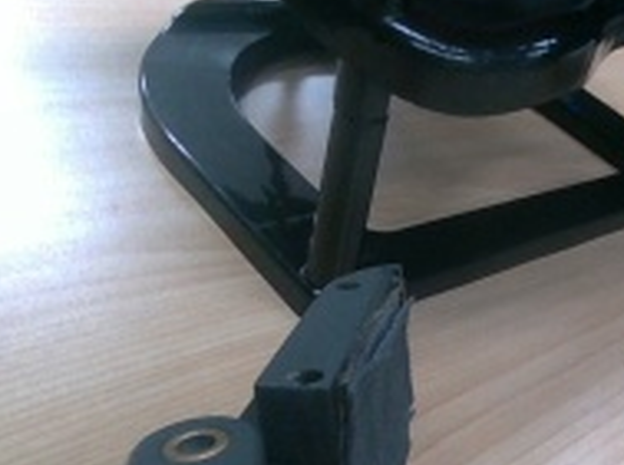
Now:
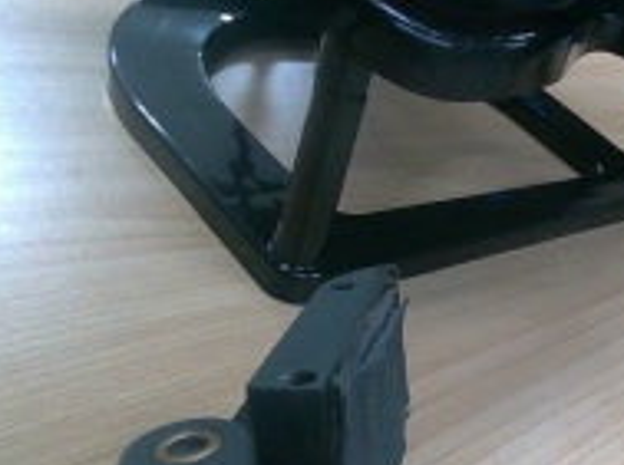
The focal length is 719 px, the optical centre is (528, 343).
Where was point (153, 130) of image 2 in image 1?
[184, 159]
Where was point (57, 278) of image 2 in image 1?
[97, 318]
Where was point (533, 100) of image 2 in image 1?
[563, 97]
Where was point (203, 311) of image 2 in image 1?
[239, 342]
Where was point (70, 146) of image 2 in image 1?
[107, 182]
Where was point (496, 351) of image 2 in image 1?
[536, 363]
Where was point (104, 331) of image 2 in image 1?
[143, 369]
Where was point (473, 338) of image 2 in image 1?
[512, 351]
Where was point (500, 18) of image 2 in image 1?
[520, 26]
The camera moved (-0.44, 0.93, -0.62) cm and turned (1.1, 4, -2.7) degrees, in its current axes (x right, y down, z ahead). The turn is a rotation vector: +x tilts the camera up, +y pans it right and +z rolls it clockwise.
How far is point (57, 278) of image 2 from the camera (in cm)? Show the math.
Same point in image 1: (97, 318)
Lens distortion: small
With the camera's turn undone = (97, 318) rotated by (-1.1, -4, 2.7) degrees = (27, 309)
Shift in y = 309 - 278 = 31 px
Pixels from centre = 309 - 343 = -34 px
Depth = (focal length * move down - pixels from centre * move ahead) / shift = (719 * 0.93 - (-34) * (-0.62)) / 31 = (668.67 - 21.08) / 31 = 647.59 / 31 = 20.9 cm
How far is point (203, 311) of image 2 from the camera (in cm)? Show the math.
Same point in image 1: (239, 342)
Lens distortion: small
With the camera's turn undone = (239, 342) rotated by (-1.1, -4, 2.7) degrees = (179, 341)
Shift in y = 341 - 311 = 30 px
Pixels from centre = 341 - 343 = -2 px
Depth = (focal length * move down - pixels from centre * move ahead) / shift = (719 * 0.93 - (-2) * (-0.62)) / 30 = (668.67 - 1.24) / 30 = 667.43 / 30 = 22.2 cm
